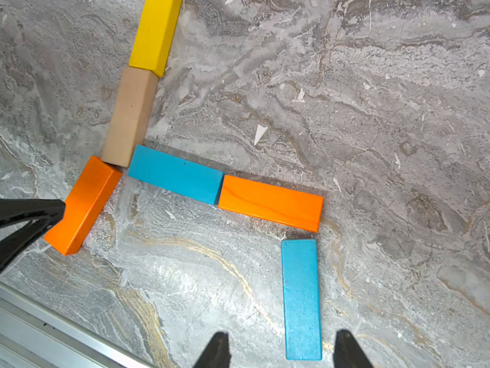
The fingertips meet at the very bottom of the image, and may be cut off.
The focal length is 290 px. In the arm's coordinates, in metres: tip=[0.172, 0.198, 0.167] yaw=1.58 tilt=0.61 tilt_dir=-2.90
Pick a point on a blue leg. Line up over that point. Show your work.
Blue leg: at (301, 301)
Where the gripper would land: (314, 274)
Gap right in the picture ~ -0.011 m
Gap up in the picture ~ -0.020 m
Picture right, in the arm's axes = (cos(yaw), sin(yaw)) = (cos(1.58), sin(1.58)) = (-0.009, 1.000)
Picture up, in the arm's axes = (-sin(yaw), cos(yaw)) = (-1.000, -0.009)
Move = gap right * picture right + gap up * picture up = -0.011 * (-0.009, 1.000) + (-0.020) * (-1.000, -0.009) = (0.020, -0.011) m
Target = tip + move = (0.172, 0.198) + (0.020, -0.011) = (0.192, 0.187) m
Distance to move = sqrt(0.020**2 + (-0.011)**2) = 0.023 m
Lined up to begin with (within 0.02 m)? 0.023 >= 0.02, so no
